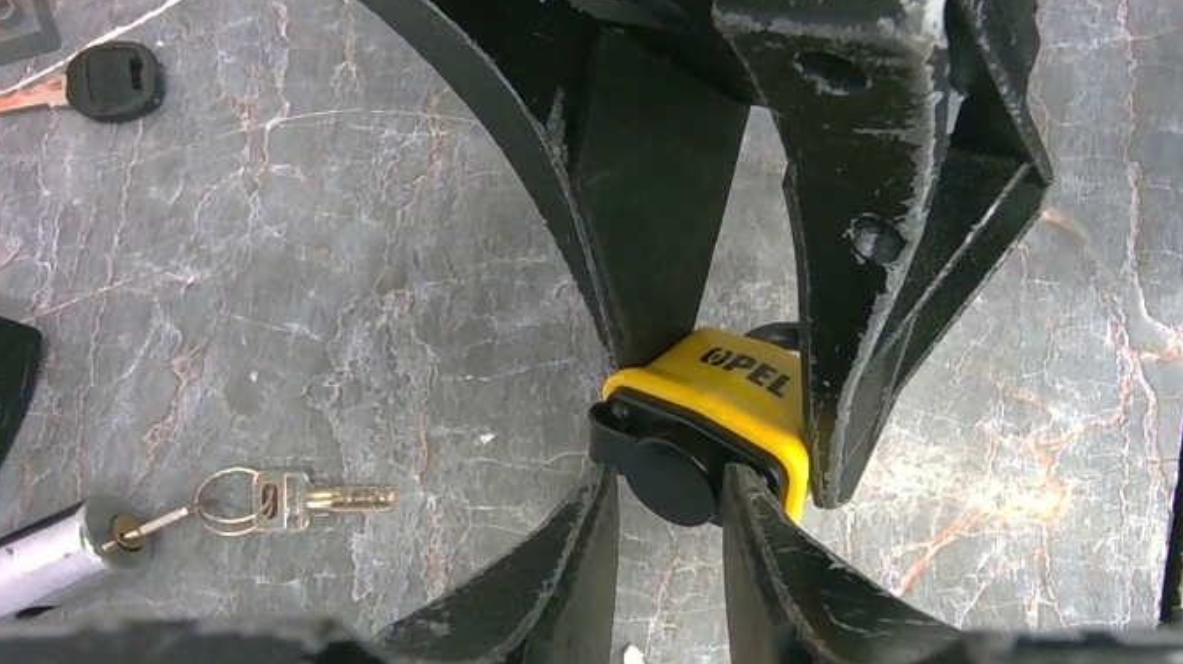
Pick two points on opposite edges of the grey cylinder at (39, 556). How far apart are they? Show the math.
Physical size: about 2.2 cm
Endpoints: (27, 528), (60, 601)
Size in pixels = sqrt((60 - 27)^2 + (601 - 528)^2) = 80 px
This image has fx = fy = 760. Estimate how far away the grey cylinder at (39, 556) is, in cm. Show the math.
Distance from the camera = focal length * physical size / size in pixels = 760 * 2.2 / 80 = 20.9 cm
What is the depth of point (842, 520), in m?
0.24
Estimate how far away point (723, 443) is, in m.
0.15
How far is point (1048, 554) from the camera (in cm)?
24.5
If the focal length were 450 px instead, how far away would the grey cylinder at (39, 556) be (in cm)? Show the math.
Distance from the camera = focal length * physical size / size in pixels = 450 * 2.2 / 80 = 12.4 cm
